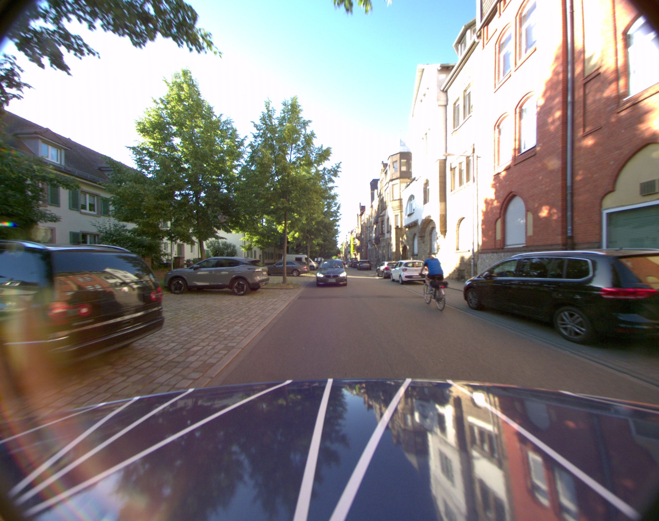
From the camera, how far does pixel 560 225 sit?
7733 mm

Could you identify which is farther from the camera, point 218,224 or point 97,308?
point 218,224

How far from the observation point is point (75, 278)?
2795 mm

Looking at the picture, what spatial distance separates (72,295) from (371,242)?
44.9 metres

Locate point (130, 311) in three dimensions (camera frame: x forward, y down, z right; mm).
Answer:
(3370, 702, -2922)

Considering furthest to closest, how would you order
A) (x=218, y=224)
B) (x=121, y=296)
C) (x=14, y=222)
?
(x=218, y=224) > (x=14, y=222) > (x=121, y=296)

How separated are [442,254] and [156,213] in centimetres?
1776

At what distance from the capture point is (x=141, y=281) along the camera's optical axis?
3.68 metres

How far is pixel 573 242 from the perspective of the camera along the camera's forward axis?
7537mm

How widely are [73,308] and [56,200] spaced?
56.7 feet

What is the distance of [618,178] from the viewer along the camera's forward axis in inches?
251

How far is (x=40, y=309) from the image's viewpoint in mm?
2434

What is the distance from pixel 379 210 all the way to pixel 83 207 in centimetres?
3644

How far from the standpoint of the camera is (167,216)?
39.6 ft

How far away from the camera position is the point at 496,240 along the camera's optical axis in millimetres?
10813

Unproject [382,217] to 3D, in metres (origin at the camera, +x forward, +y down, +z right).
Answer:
(35.63, -6.96, 7.95)

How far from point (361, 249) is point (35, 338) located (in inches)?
2458

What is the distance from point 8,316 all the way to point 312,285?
12985mm

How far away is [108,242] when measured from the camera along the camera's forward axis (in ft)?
45.6

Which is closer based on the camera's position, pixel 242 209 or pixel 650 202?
pixel 650 202

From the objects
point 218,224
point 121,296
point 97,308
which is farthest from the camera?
point 218,224

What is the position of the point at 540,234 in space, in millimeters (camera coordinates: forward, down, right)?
(8477, -1052, 7683)

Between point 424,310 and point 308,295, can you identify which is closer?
point 424,310
